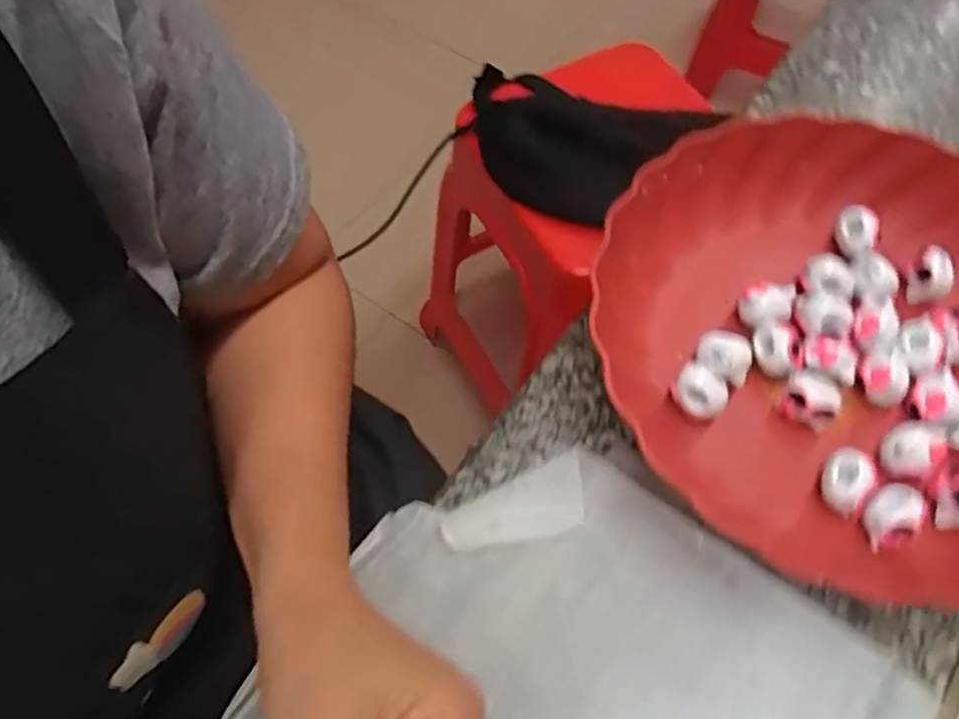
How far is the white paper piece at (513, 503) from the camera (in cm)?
29.5
